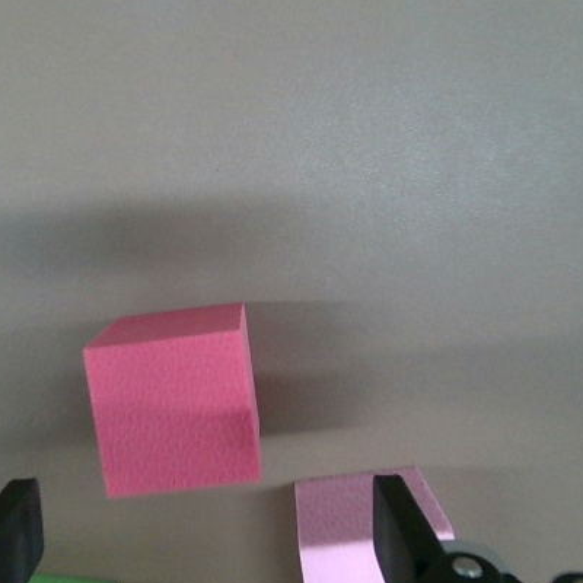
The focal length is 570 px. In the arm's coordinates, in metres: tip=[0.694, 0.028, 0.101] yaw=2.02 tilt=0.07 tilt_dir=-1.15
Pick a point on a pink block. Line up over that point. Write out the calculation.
Pink block: at (169, 375)
Spot straight below the gripper: (224, 423)
Gap right in the image ~ -0.020 m
Gap up in the image ~ 0.018 m
Image right, in the arm's axes = (cos(yaw), sin(yaw)) = (cos(2.02), sin(2.02)) = (-0.434, 0.901)
Image up, in the arm's axes = (-sin(yaw), cos(yaw)) = (-0.901, -0.434)
Move = gap right * image right + gap up * image up = -0.020 * (-0.434, 0.901) + 0.018 * (-0.901, -0.434) = (-0.008, -0.026) m
Target = tip + move = (0.694, 0.028) + (-0.008, -0.026) = (0.686, 0.002) m
Distance to move = sqrt((-0.008)**2 + (-0.026)**2) = 0.027 m
Lined up already (within 0.02 m)? 0.027 >= 0.02, so no
